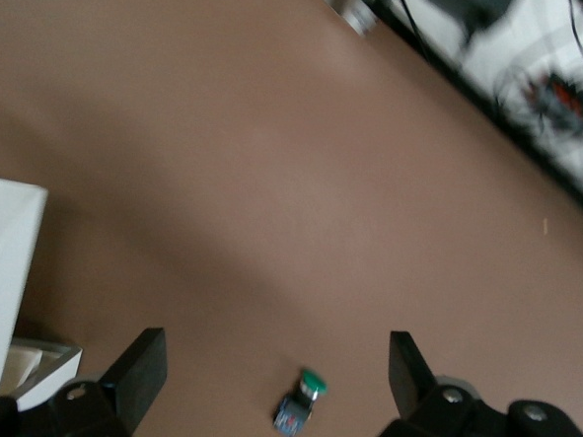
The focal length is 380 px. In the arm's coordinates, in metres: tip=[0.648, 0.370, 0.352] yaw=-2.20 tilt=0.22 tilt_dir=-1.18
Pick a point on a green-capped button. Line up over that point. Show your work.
Green-capped button: pixel (301, 400)
Going straight down, the gripper lands at: (266, 264)
Error right in the picture ≈ 0.044 m
Error up in the picture ≈ -0.174 m
Picture right, in the arm's axes = (cos(yaw), sin(yaw)) = (cos(-2.20), sin(-2.20)) = (-0.589, -0.808)
Picture up, in the arm's axes = (-sin(yaw), cos(yaw)) = (0.808, -0.589)
Move = error right × picture right + error up × picture up = 0.044 × (-0.589, -0.808) + (-0.174) × (0.808, -0.589) = (-0.167, 0.067) m
Target = tip + move = (0.648, 0.370) + (-0.167, 0.067) = (0.481, 0.437) m
Length of the move = √((-0.167)² + 0.067²) = 0.180 m
Lined up already (within 0.02 m)? 0.180 ≥ 0.02, so no
